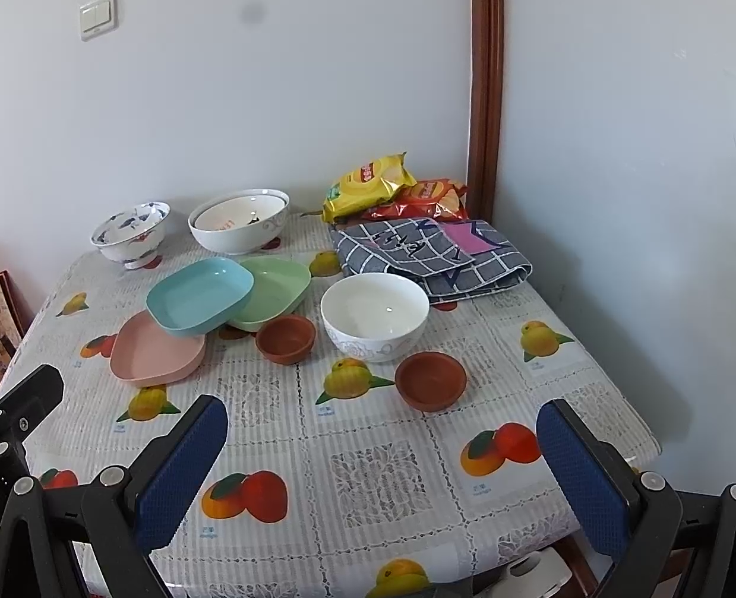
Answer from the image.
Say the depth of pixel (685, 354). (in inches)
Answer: 13.9 inches
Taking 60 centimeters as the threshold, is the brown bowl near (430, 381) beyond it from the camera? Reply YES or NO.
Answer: NO
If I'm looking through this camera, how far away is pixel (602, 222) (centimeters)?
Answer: 48.8 centimeters
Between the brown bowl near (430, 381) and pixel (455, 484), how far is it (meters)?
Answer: 0.112 meters
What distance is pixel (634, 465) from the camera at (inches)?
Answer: 10.8 inches
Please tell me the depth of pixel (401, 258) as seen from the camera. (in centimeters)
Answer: 53.4 centimeters
